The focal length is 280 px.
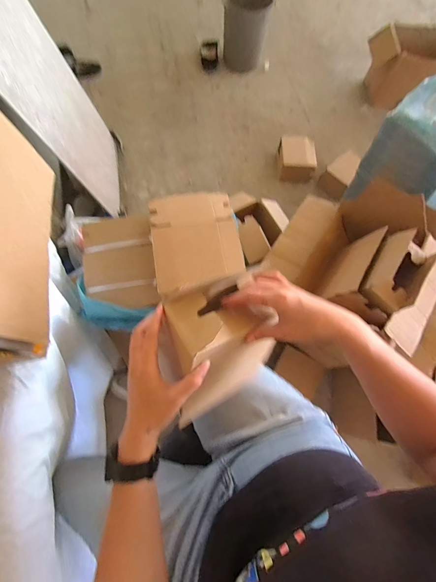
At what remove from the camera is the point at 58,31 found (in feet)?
5.312

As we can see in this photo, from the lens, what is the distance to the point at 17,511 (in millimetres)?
410

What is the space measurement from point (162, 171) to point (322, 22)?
4.639ft

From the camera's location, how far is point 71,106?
103.7 centimetres

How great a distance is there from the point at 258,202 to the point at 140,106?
2.957 feet

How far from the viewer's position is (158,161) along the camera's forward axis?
1.373 metres

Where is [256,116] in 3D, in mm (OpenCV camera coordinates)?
(207, -933, 1518)

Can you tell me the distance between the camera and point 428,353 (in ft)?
2.525

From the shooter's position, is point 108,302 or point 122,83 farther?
point 122,83

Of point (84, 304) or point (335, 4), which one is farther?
point (335, 4)

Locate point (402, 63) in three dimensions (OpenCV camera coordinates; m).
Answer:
(0.866, -1.069, 1.333)

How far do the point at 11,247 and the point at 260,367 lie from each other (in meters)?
0.441

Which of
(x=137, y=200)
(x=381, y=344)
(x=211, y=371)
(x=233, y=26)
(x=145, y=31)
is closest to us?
(x=381, y=344)

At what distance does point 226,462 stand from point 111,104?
65.64 inches

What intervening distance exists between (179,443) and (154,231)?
18.02 inches

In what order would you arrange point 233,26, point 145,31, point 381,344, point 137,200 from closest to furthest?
point 381,344
point 137,200
point 233,26
point 145,31

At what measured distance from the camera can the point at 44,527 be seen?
1.502 ft

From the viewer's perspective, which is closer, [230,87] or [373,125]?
[373,125]

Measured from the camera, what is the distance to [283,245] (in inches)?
35.20

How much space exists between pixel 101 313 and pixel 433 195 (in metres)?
0.971

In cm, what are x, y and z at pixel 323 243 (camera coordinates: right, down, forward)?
(32.3, -14.6, 87.3)

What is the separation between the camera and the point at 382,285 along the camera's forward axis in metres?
0.666

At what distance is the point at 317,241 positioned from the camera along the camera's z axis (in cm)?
86.7
